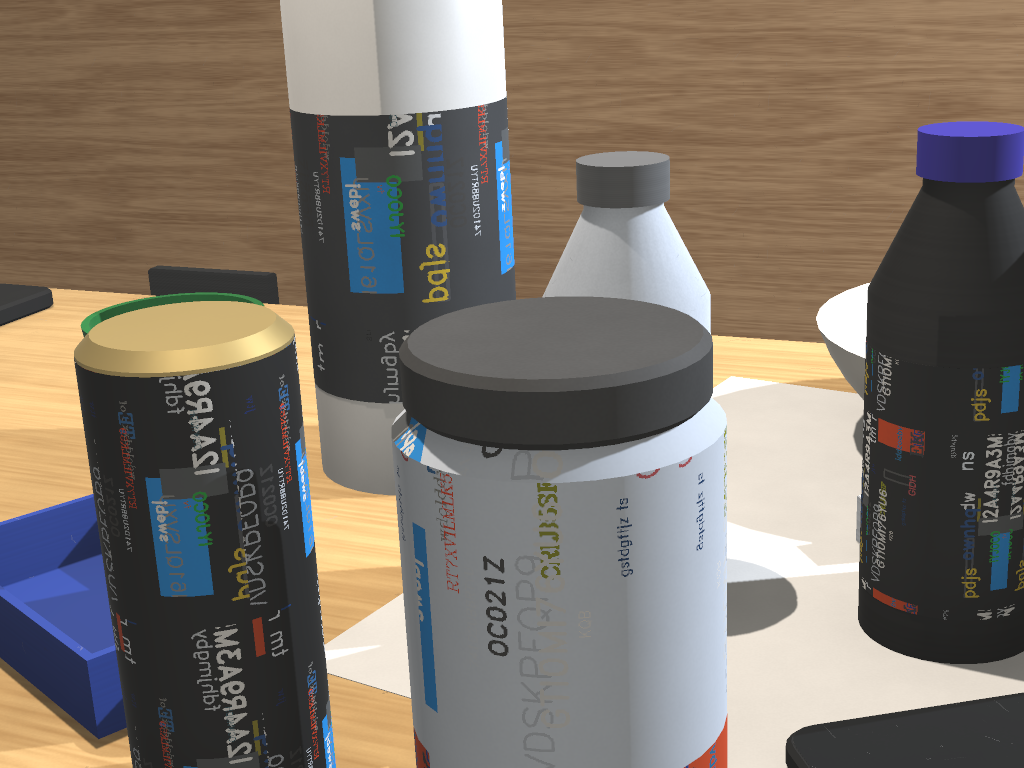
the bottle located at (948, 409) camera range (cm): 42.6
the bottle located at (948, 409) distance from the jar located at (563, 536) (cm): 17.8
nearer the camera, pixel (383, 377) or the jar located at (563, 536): jar located at (563, 536)
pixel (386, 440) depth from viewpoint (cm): 59.6
